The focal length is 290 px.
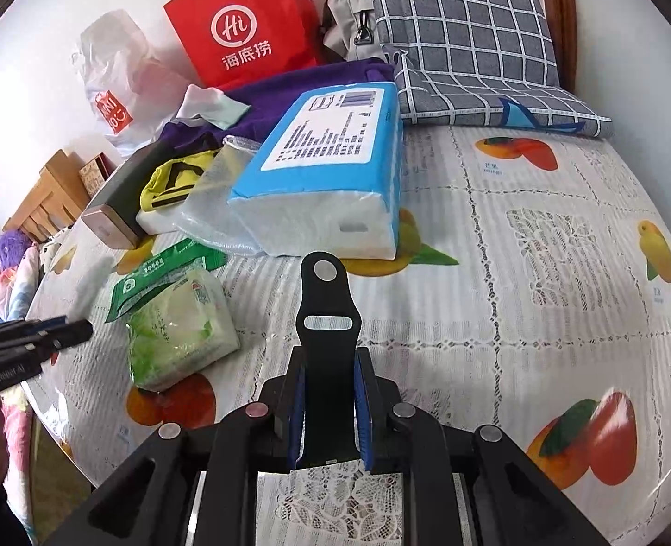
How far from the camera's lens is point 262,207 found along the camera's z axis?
5.93 inches

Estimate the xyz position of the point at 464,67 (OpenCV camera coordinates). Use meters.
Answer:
(0.175, -0.279, 0.283)

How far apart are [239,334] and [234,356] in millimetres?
14

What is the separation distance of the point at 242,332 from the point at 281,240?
0.061 meters

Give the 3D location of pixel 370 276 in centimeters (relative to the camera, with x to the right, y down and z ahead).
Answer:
(2.0, 0.2, 16.5)

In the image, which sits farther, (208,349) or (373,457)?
(208,349)

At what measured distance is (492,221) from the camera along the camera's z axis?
168 millimetres

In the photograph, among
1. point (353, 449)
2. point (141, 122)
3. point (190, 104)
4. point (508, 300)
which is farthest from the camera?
point (141, 122)

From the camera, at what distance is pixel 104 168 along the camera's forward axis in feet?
2.228

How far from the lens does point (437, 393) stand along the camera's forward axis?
0.120 metres

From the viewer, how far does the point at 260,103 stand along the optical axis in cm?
39.9

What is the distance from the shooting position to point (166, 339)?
0.452 feet

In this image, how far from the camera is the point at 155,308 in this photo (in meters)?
0.147

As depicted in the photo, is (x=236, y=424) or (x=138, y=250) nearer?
(x=236, y=424)

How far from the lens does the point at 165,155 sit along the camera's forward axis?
0.267m

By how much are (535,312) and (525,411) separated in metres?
0.054

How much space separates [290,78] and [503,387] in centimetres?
49.1

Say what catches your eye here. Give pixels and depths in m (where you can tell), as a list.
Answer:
- plaid cushion [463, 46]
- blue tissue package [324, 176]: 0.138 m
- flat black strap [329, 319]: 0.112 m
